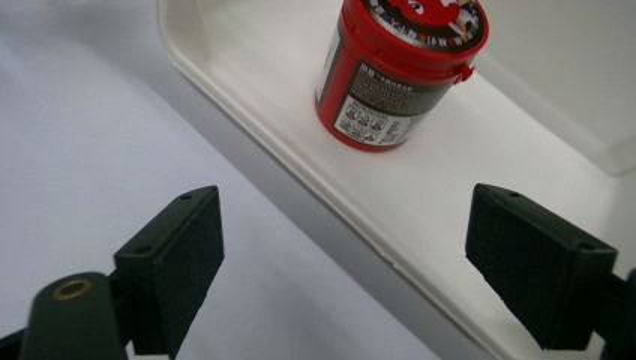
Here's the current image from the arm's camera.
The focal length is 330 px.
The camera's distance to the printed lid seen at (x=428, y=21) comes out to 13.1 cm.
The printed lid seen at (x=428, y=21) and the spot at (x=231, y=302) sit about 14.5 cm from each other.
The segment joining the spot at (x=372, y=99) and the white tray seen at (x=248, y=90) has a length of 7.9 cm.
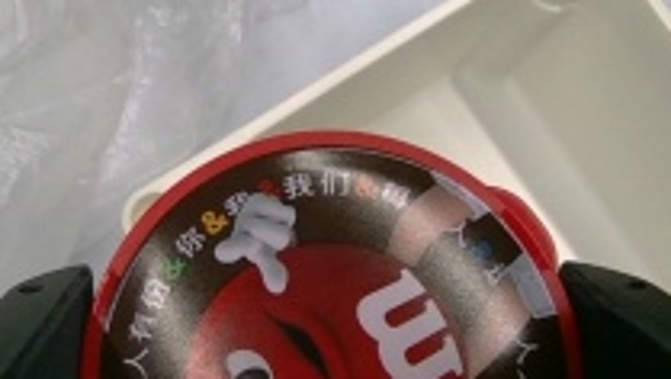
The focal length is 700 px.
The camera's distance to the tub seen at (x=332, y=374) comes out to 8.4 cm.
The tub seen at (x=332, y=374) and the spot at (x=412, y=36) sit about 16.4 cm from each other.
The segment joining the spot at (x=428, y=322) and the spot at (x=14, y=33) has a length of 25.1 cm.
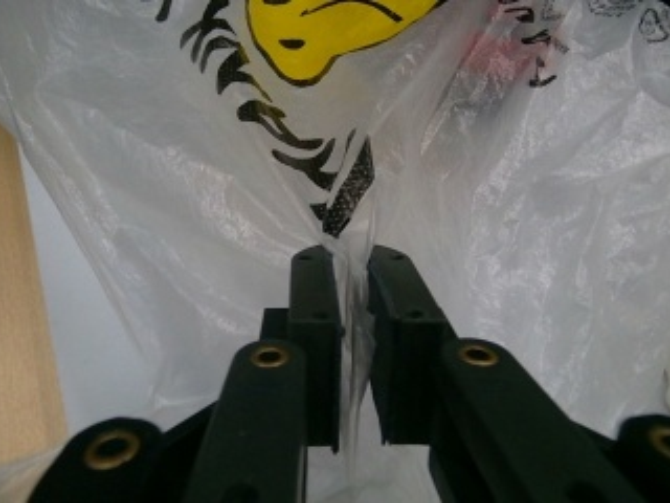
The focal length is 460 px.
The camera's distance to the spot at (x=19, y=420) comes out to 14.2 cm.
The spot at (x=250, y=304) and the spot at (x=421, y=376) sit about 10.7 cm from each other.
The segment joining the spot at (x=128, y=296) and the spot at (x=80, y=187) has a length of 5.3 cm.
